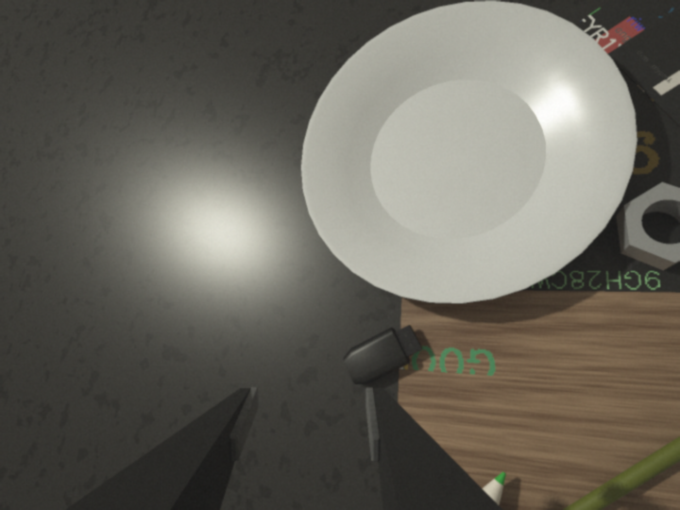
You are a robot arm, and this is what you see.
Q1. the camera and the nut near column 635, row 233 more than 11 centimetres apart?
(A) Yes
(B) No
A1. (A) Yes

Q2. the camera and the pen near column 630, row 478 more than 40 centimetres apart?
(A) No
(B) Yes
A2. (A) No

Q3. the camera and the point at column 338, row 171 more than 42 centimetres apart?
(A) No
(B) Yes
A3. (A) No

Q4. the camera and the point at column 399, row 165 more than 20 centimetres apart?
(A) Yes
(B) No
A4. (A) Yes

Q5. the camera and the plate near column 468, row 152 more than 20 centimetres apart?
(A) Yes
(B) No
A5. (A) Yes

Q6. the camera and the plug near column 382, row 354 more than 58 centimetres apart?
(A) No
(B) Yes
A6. (A) No

